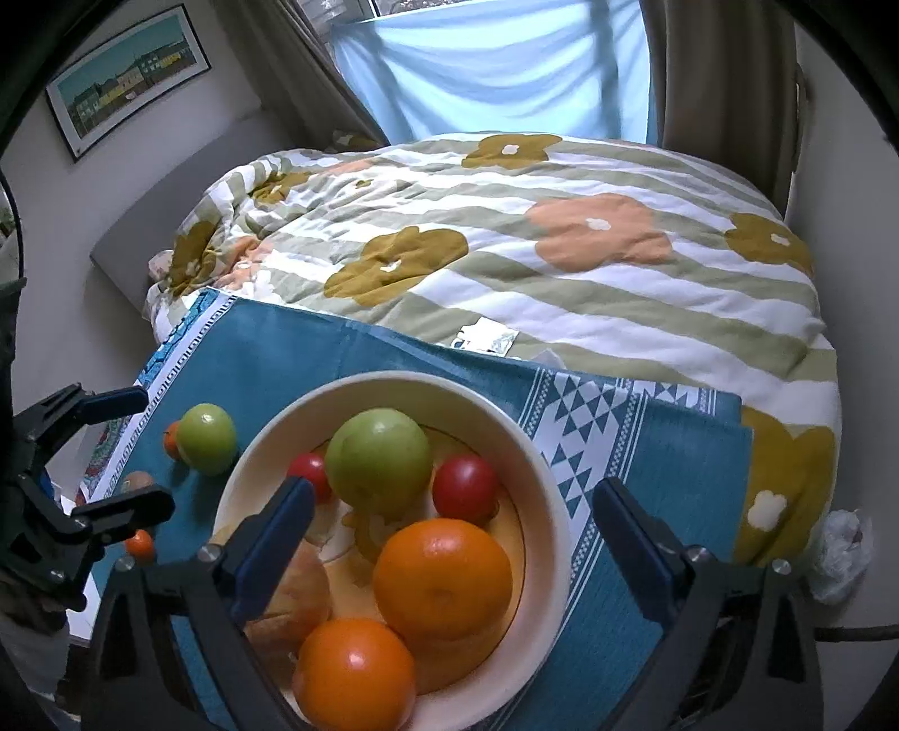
Query: So how far away from us is the green apple at (378, 460) in this picture, in cm?
Result: 14.6cm, roughly.
Query: How wide must the gripper open to fit around the green apple at (378, 460), in cm?
Result: Around 4.9cm, I'd say.
Query: Judging from the image, how far is the flowered quilt at (505, 270) from the green apple at (378, 460), in cm?
Result: They're about 47.9cm apart.
Query: Compute the depth of the flowered quilt at (505, 270) in camera coordinates. [cm]
Result: 55.2cm or so.
